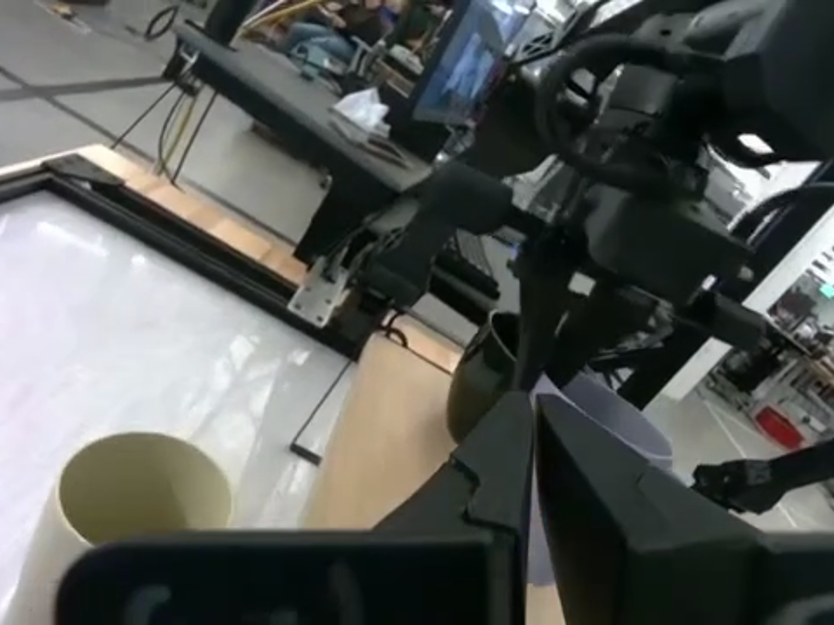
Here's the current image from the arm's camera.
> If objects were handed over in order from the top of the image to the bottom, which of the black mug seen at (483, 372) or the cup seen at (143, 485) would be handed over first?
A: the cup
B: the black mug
B
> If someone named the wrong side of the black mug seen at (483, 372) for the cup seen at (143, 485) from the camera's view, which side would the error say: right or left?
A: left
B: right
B
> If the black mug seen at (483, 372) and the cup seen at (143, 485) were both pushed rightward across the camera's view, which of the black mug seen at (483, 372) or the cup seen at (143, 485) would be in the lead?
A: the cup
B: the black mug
B
